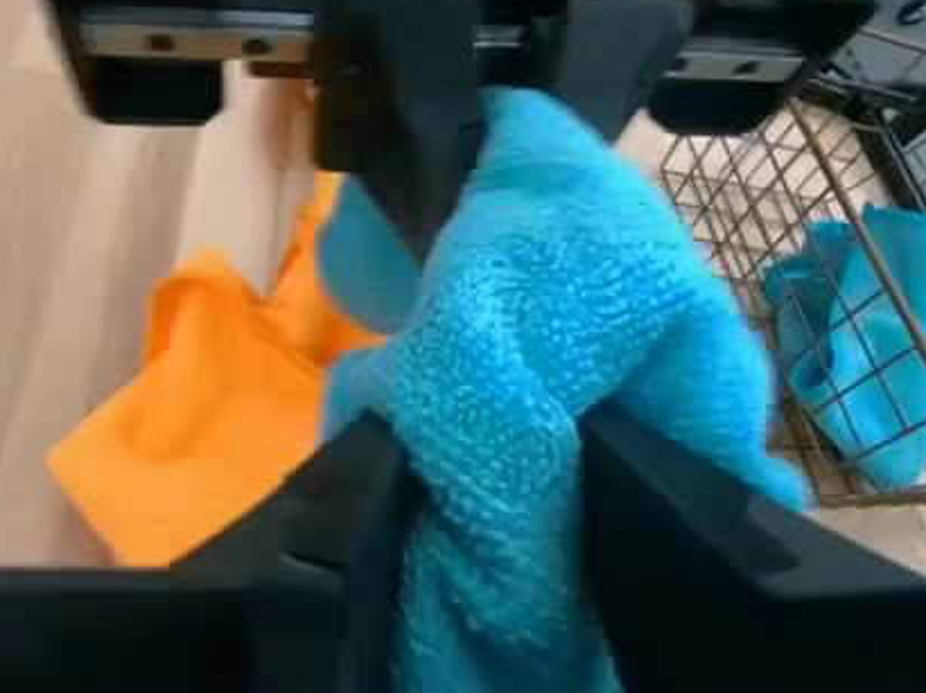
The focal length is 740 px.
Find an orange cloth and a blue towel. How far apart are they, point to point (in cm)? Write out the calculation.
Orange cloth: at (188, 445), depth ≈ 24.6 cm
Blue towel: at (570, 310), depth ≈ 8.7 cm
Offset across the image ≈ 10.9 cm
Depth offset = 24.6 - 8.7 = 15.9 cm
Distance = sqrt(offset across the image^2 + depth offset^2) = sqrt(10.9^2 + 15.9^2) = 19.3 cm
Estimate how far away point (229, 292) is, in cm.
26.9
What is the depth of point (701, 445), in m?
0.09
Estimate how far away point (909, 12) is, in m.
3.05
